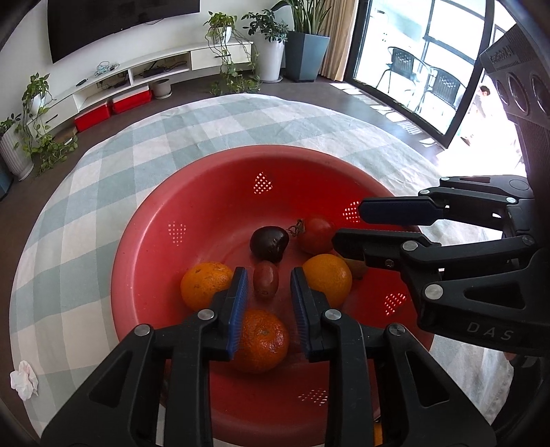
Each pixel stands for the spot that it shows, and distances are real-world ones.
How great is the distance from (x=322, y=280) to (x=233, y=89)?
68.60 inches

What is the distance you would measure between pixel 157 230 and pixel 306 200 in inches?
4.66

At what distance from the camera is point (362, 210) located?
0.136 metres

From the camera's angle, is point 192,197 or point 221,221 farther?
point 221,221

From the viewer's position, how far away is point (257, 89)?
154.6cm

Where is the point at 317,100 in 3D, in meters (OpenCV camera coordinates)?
(0.412, -1.004, 1.533)

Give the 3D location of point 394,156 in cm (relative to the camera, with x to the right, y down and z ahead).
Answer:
(19.6, -10.0, 27.9)

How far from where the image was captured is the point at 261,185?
17.4cm

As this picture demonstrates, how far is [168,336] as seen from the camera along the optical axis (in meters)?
0.066

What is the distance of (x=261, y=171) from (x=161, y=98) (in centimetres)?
188.1

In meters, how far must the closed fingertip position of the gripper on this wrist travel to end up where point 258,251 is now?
0.026

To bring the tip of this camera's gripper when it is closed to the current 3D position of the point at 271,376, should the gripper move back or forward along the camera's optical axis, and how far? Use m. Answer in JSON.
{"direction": "back", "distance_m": 0.027}

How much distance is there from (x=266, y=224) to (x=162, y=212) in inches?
3.39

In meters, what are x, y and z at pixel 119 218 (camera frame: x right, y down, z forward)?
(-0.151, -0.002, 0.177)

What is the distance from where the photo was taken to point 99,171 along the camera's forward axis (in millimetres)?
216

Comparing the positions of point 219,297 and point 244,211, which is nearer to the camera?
point 219,297

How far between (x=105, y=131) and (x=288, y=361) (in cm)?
182.3

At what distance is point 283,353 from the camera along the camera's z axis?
10.2 cm

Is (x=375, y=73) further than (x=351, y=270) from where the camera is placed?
Yes

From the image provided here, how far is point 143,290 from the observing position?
9.8 centimetres

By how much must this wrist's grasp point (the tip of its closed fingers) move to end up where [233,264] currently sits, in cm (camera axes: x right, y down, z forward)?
(-2.6, -0.1, 2.8)

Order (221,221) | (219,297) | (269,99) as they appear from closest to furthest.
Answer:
(219,297)
(221,221)
(269,99)

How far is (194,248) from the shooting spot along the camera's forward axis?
15.2 centimetres

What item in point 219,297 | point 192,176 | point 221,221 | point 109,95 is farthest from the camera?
point 109,95

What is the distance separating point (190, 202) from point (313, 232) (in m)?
0.092

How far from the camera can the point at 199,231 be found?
0.155 metres

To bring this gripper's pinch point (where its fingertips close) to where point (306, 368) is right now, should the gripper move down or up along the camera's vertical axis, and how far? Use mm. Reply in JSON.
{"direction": "down", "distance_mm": 59}
